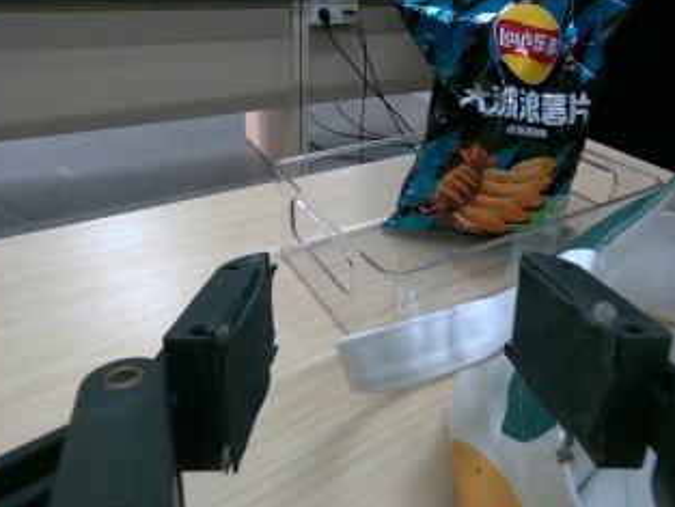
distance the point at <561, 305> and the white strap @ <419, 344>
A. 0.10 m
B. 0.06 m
A
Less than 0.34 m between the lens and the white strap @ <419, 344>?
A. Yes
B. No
A
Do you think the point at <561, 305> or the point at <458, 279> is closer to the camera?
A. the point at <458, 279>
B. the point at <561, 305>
B
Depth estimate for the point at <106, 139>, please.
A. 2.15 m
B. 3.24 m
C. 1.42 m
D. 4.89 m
A
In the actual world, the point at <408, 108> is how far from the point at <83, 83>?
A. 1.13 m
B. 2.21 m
A
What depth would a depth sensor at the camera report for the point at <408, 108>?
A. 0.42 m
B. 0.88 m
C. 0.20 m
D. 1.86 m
D
